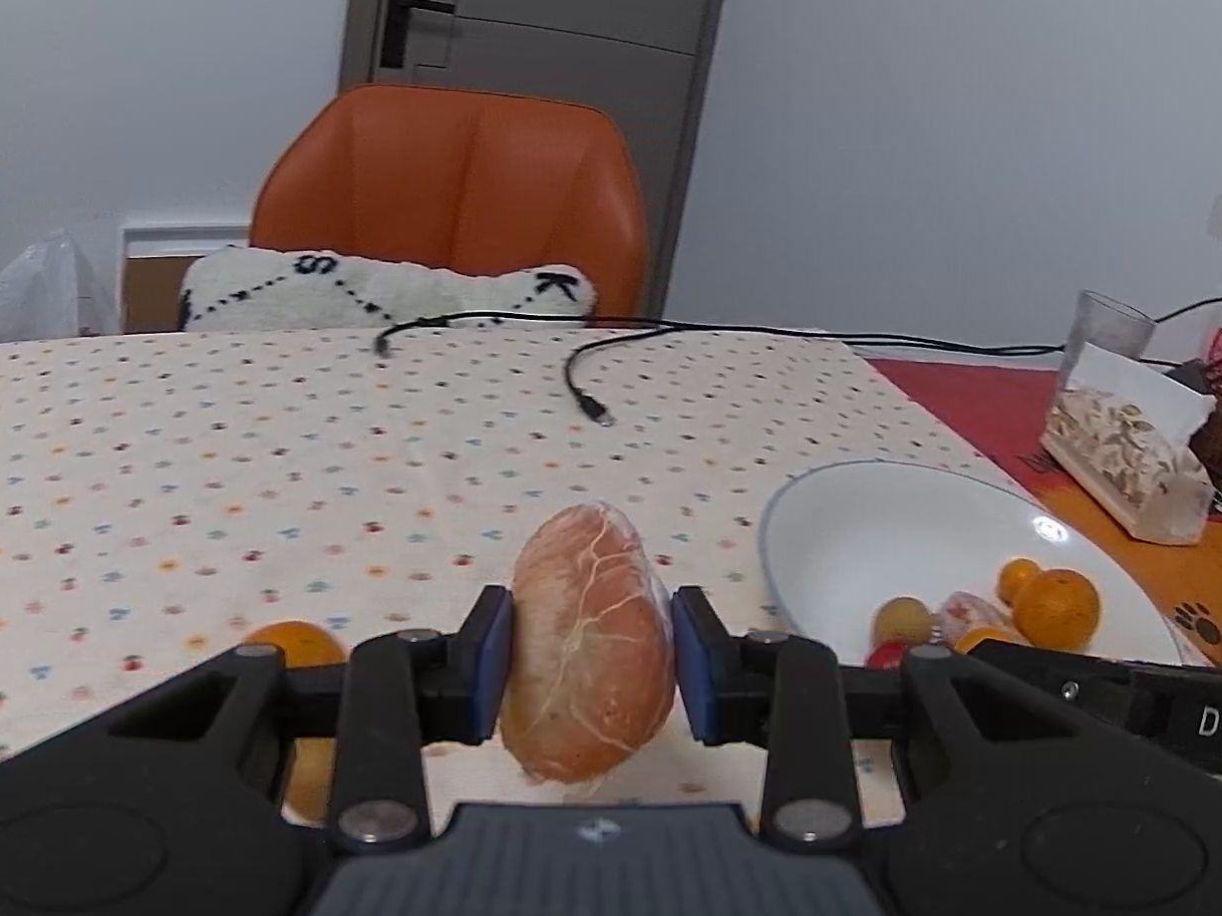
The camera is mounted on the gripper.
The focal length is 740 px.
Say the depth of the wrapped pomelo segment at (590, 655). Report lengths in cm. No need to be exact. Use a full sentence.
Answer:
In this image, the depth of the wrapped pomelo segment at (590, 655) is roughly 12 centimetres.
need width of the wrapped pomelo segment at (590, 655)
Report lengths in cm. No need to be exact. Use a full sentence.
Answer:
The span of the wrapped pomelo segment at (590, 655) from edge to edge is 3 centimetres.
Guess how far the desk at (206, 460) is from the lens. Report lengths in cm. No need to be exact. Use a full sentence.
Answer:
The camera sees the desk at (206, 460) at a depth of 33 centimetres.
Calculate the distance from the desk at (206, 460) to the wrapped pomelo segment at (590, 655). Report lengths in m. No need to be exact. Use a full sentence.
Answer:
The distance separating the desk at (206, 460) and the wrapped pomelo segment at (590, 655) is roughly 0.28 metres.
